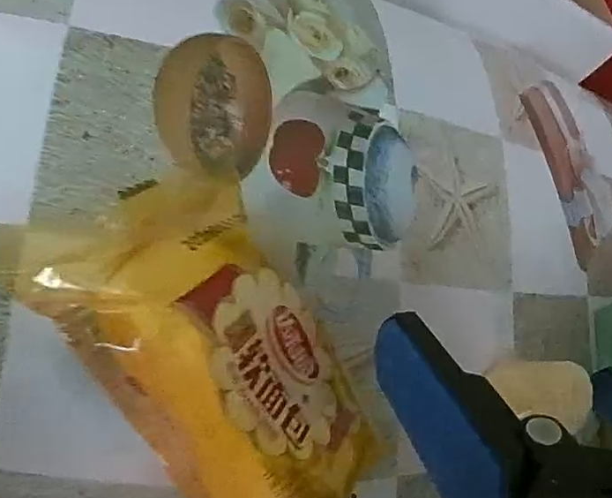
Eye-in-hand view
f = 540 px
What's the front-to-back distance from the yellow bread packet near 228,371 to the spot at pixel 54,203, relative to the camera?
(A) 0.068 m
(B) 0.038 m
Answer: B
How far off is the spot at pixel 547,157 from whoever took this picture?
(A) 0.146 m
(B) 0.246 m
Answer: B
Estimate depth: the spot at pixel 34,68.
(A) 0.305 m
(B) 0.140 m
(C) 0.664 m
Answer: B
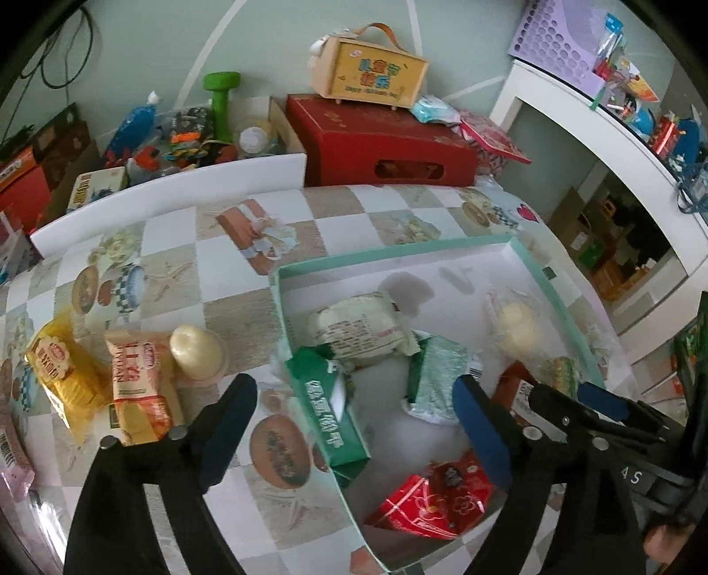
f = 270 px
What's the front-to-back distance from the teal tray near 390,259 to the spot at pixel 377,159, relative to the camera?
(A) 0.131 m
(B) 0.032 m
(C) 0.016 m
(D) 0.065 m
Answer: A
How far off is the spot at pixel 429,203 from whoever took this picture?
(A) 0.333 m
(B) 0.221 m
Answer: A
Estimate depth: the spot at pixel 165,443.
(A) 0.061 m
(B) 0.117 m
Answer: A
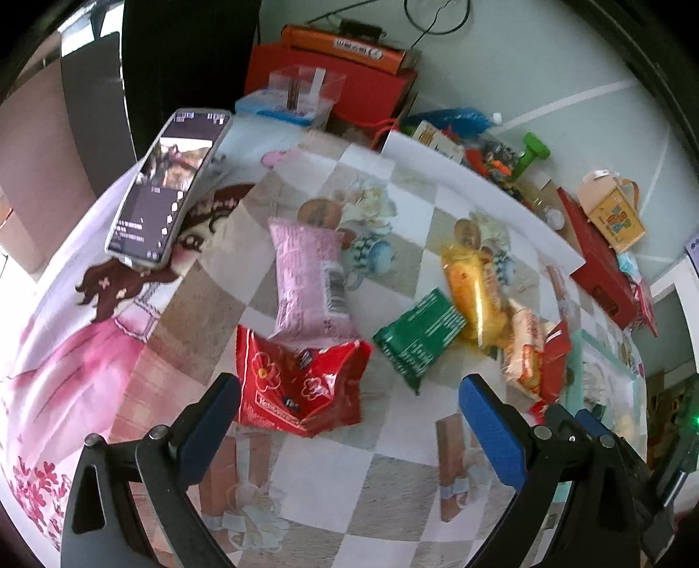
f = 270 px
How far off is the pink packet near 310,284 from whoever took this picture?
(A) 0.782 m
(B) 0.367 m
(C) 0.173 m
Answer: C
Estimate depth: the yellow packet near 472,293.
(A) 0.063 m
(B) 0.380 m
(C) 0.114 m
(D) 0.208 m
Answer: D
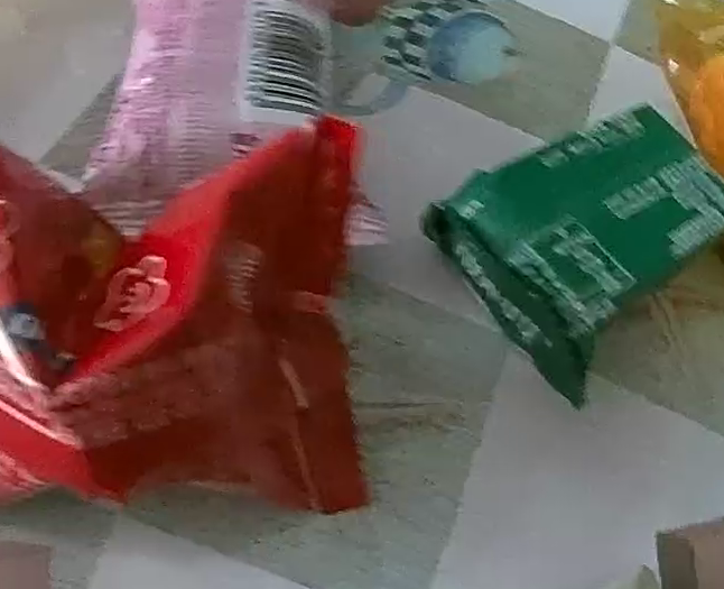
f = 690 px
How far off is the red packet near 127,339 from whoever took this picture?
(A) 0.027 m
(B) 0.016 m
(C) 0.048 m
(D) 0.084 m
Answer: D
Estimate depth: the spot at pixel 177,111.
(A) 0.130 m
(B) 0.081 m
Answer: A
